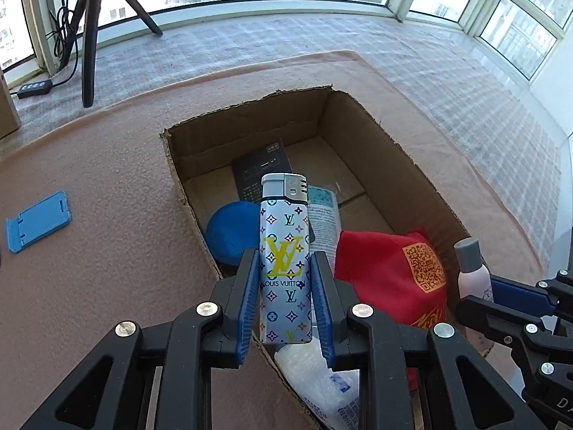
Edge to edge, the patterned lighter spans 21 millimeters.
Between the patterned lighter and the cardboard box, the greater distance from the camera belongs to the cardboard box.
